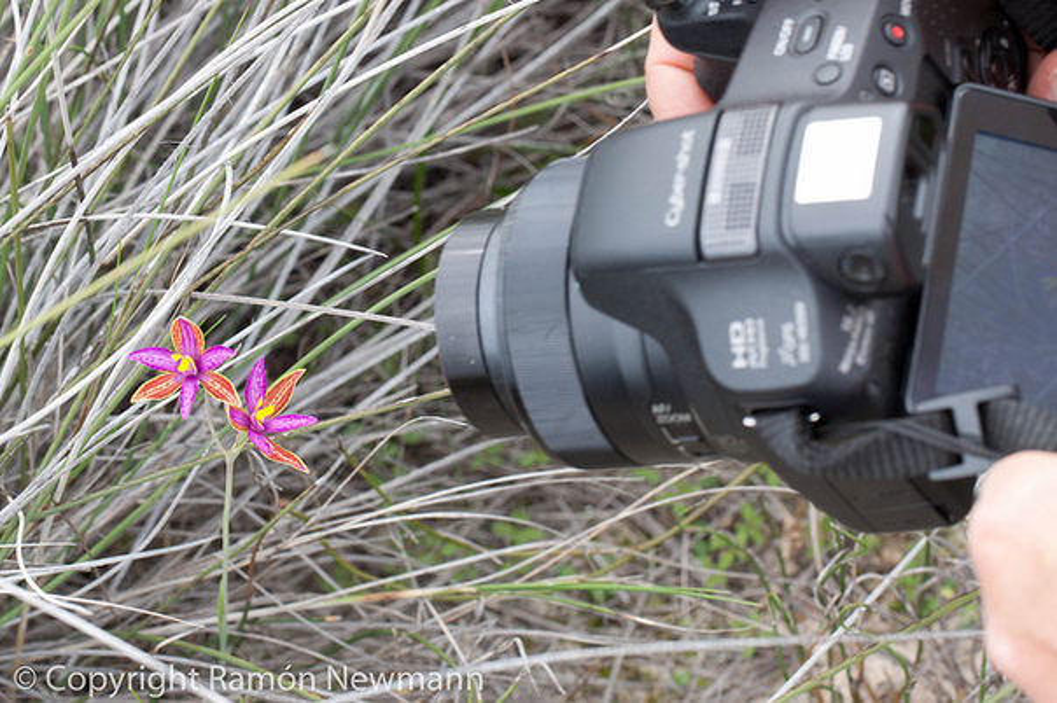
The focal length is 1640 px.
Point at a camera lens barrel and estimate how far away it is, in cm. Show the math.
Position in the image: (520, 322)
Opposite edges: (520, 193), (541, 445)
Size in pixels = sqrt((541 - 520)^2 + (445 - 193)^2) = 253 px
Actual size: about 7.6 cm
Distance from the camera = focal length * actual size / size in pixels = 1640 * 7.6 / 253 = 49.3 cm
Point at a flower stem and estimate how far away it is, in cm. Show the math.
Position in the image: (224, 553)
Opposite edges: (221, 651), (230, 452)
Size in pixels = sqrt((230 - 221)^2 + (651 - 452)^2) = 199 px
Actual size: about 6.2 cm
Distance from the camera = focal length * actual size / size in pixels = 1640 * 6.2 / 199 = 51.1 cm
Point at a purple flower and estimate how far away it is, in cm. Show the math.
Position in the image: (268, 415)
Opposite edges: (258, 361), (282, 462)
Size in pixels = sqrt((282 - 258)^2 + (462 - 361)^2) = 104 px
Actual size: about 3.4 cm
Distance from the camera = focal length * actual size / size in pixels = 1640 * 3.4 / 104 = 53.6 cm
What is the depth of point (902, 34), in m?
0.47
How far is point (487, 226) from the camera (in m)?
0.51
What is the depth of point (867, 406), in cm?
43.2
